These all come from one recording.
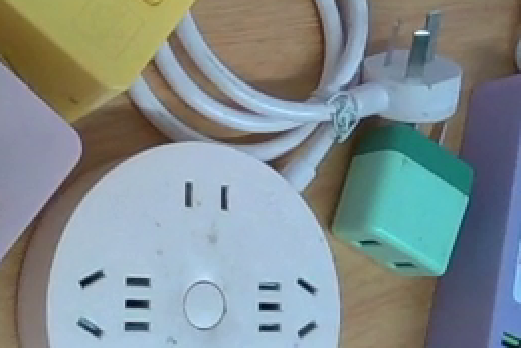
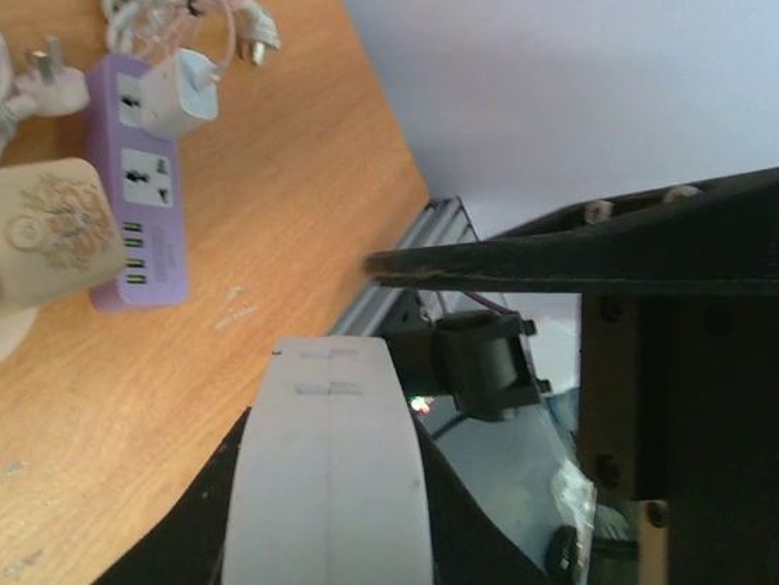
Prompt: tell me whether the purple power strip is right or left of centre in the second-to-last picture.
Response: right

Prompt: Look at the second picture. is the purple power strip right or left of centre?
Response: left

